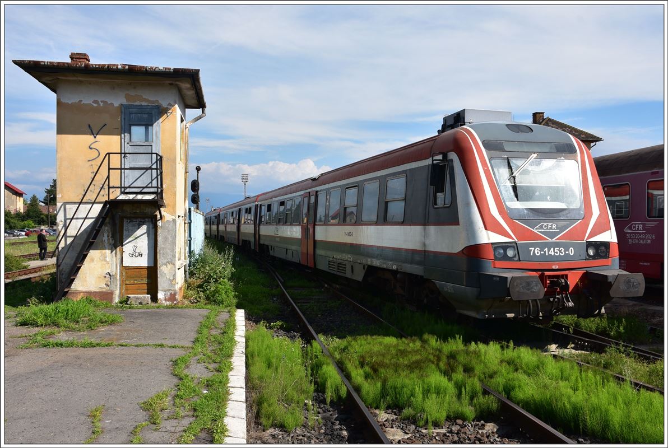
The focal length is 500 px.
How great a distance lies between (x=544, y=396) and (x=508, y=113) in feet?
19.6

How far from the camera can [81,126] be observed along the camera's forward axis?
11.5 m

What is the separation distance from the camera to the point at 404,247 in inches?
361

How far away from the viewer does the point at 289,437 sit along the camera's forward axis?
4965 mm

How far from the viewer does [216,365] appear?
21.8ft

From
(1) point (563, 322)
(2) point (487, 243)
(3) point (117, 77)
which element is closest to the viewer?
(2) point (487, 243)

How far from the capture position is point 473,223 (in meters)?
7.20

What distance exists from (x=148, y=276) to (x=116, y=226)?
1.39m

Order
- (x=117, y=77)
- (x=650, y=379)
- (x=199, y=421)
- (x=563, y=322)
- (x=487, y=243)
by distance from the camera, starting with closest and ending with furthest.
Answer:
(x=199, y=421)
(x=650, y=379)
(x=487, y=243)
(x=563, y=322)
(x=117, y=77)

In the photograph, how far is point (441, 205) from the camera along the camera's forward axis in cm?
796

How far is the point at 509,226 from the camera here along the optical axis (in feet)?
23.7

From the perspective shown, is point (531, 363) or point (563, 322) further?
point (563, 322)

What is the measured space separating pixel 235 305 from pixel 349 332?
396cm

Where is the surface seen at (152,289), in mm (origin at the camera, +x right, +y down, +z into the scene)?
(-4334, 1556, 11812)

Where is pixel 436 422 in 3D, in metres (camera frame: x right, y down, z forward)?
(1.07, 2.07, 5.15)

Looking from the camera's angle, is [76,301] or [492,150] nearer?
[492,150]

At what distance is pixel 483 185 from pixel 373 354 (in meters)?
2.94

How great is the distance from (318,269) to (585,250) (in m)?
9.68

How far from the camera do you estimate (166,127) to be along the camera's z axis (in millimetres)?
11781

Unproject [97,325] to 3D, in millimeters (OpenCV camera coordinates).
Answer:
(-4191, 1790, 8773)

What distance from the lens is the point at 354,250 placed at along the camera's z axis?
11.7 m

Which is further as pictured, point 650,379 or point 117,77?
point 117,77

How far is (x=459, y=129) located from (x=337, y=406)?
465cm
